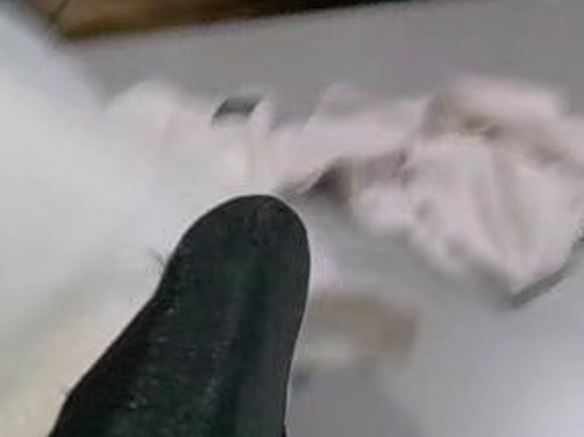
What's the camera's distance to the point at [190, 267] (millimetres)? 79mm
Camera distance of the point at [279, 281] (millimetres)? 82mm
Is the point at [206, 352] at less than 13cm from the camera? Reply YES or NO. YES
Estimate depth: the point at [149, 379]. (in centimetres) 6.6cm
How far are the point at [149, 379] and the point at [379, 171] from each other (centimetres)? 36.1cm
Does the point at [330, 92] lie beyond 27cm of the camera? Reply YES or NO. YES
